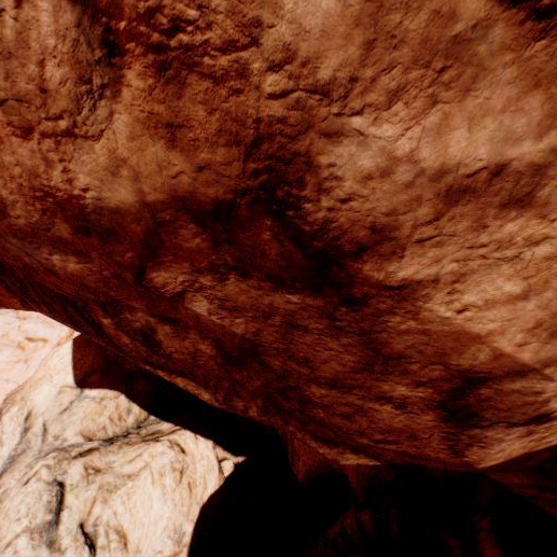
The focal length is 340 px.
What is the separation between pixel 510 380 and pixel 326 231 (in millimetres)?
1475

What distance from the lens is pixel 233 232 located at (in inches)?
69.2

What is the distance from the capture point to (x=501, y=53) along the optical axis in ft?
3.72

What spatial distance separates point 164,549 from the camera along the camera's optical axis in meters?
9.15

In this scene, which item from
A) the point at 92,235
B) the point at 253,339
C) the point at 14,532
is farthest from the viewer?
the point at 14,532

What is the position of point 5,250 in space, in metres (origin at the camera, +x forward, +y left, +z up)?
(2.55, 1.95, 0.19)

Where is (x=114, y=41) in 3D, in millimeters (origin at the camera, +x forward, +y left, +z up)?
(1277, 573, 828)

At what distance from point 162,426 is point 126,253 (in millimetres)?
11534

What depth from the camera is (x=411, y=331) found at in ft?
6.22

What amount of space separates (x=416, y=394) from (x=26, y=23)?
2.77m

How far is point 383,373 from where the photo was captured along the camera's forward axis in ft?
7.40

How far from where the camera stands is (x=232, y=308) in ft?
7.56

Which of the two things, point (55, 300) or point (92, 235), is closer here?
point (92, 235)

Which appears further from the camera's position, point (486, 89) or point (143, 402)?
point (143, 402)

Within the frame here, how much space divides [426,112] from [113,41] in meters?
1.13

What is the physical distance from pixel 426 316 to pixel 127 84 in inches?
66.5

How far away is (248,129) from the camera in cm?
136

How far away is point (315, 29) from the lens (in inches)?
45.3

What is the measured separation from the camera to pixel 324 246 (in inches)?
64.0

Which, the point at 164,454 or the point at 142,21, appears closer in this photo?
the point at 142,21

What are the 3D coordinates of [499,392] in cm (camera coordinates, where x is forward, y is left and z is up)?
(209, -139, -72)

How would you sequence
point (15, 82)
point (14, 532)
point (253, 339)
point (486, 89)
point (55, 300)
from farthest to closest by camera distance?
point (14, 532) → point (55, 300) → point (253, 339) → point (15, 82) → point (486, 89)

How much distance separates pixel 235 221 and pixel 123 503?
10628 mm
